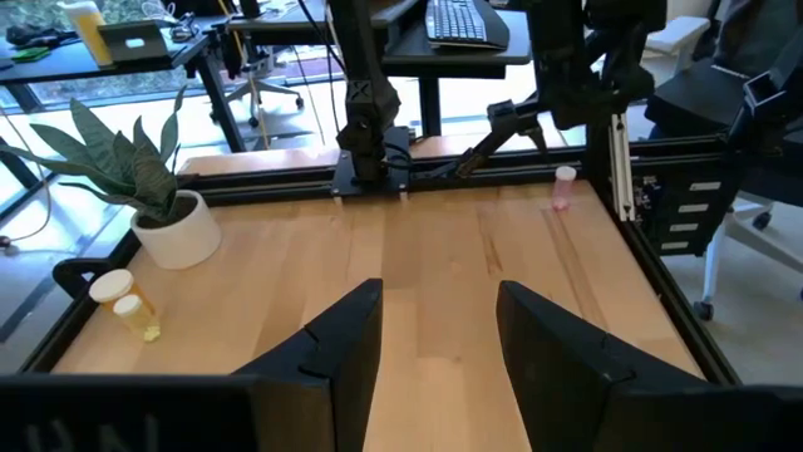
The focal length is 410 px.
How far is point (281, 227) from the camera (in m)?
0.640
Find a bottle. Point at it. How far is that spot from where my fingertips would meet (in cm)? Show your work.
Where the fingertips would meet: pixel (442, 300), depth ~ 11.0 cm
Bottle: pixel (132, 312), depth ~ 45.6 cm
Ahead = object depth - fingertip depth = 45.6 - 11.0 = 34.6 cm
Right of the fingertips ~ -31.9 cm
Down from the fingertips ~ 7.4 cm
Straight-line distance = sqrt(ahead**2 + right**2 + down**2) = sqrt(34.6**2 + (-31.9)**2 + 7.4**2) = 47.6 cm
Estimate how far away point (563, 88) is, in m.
0.444
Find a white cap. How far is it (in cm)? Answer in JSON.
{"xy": [113, 284], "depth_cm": 47.6}
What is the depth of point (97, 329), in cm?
51.2
